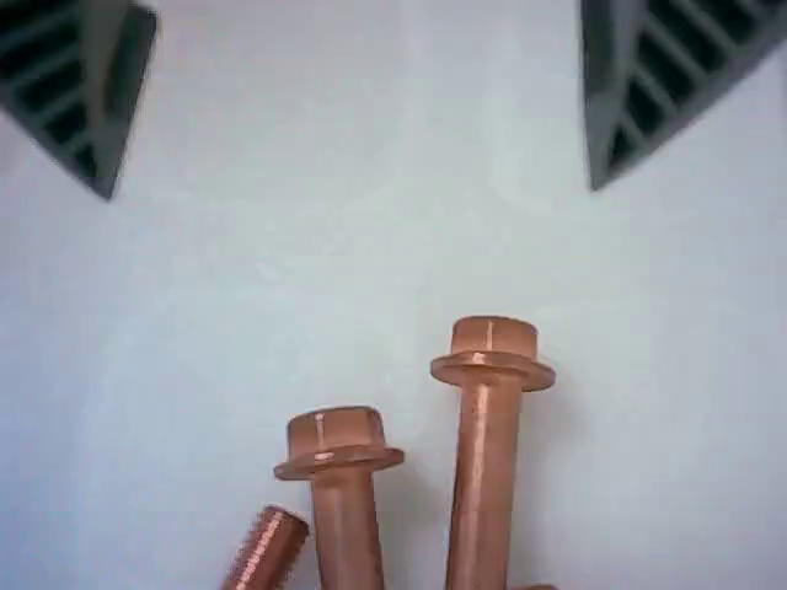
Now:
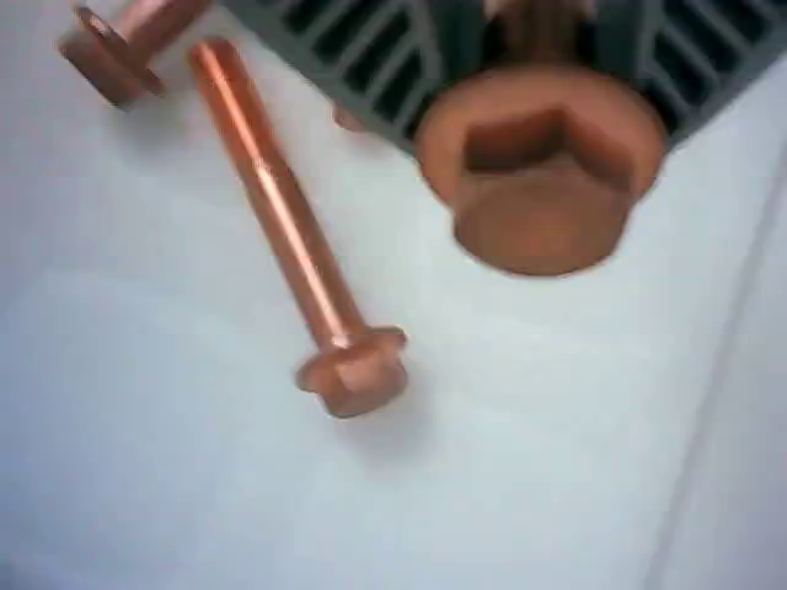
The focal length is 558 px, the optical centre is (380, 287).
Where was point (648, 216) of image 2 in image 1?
out of view
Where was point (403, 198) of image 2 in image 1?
out of view
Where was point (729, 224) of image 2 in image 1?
out of view
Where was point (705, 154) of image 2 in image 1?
out of view
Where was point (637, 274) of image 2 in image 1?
out of view
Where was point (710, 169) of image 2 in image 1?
out of view
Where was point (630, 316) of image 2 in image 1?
out of view
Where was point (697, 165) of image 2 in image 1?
out of view
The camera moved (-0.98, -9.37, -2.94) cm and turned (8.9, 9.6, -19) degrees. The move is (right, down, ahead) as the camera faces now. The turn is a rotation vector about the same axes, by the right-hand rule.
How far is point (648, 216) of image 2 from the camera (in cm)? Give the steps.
Match in image 1: out of view, so can't triangulate
Depth by eye ≈ 21.7 cm
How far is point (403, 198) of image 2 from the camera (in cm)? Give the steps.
Match in image 1: out of view, so can't triangulate
Depth by eye ≈ 21.2 cm
